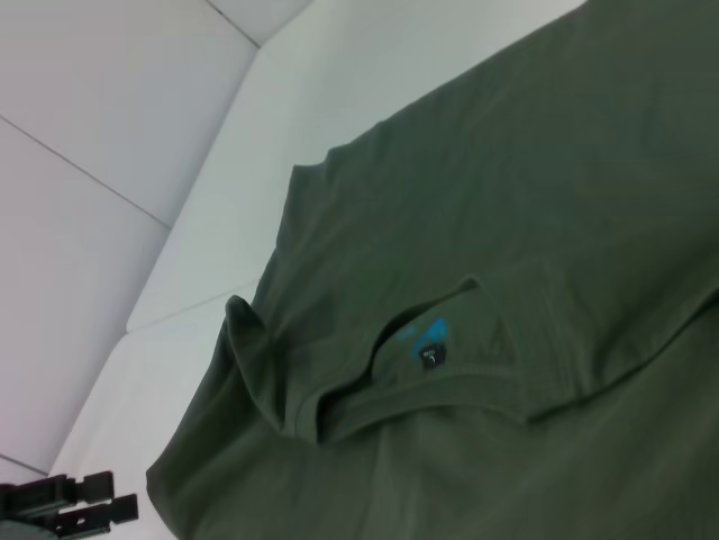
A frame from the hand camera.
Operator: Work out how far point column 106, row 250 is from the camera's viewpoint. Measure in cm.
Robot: Close to 97.9 centimeters.
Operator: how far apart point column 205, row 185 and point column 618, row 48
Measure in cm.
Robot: The distance is about 72.4 centimeters.
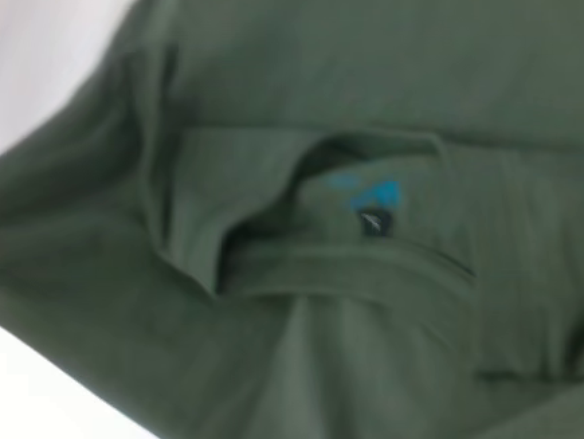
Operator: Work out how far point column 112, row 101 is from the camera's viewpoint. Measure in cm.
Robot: Close to 53.1 centimeters.
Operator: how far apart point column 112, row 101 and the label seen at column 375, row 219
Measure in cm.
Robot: The distance is about 23.1 centimeters.
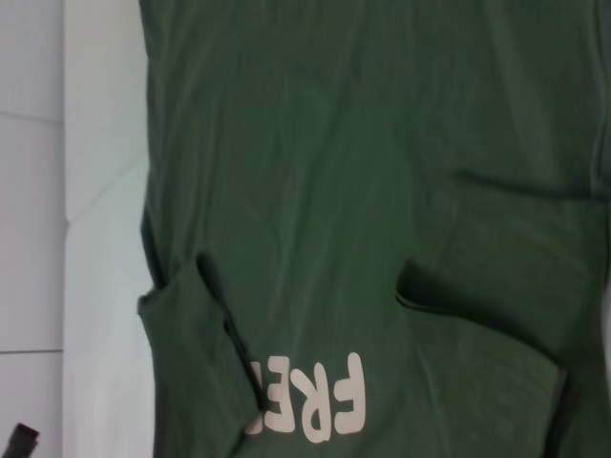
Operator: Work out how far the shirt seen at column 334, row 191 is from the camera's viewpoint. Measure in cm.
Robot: Close to 38.7 centimeters.
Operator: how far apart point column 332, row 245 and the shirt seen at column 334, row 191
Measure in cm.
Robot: The distance is about 3.7 centimeters.
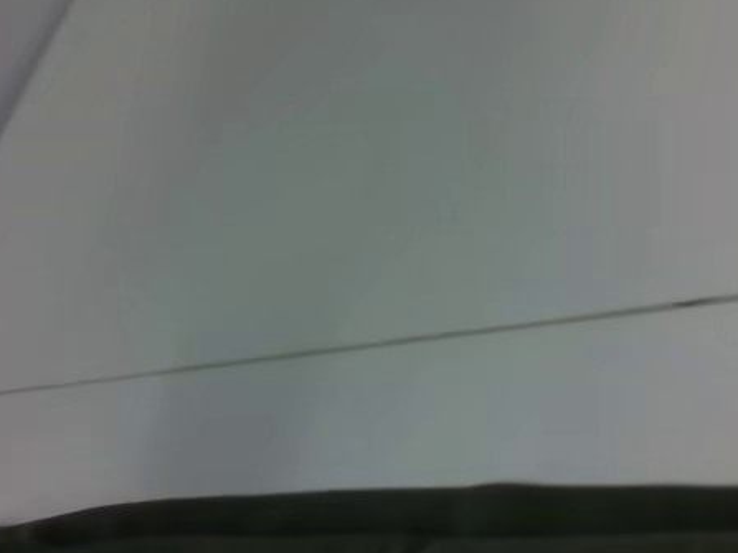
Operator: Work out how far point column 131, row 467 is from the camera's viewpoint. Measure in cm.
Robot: Close to 54.7 centimeters.
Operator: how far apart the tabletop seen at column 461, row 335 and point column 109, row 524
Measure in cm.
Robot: The distance is about 21.3 centimeters.
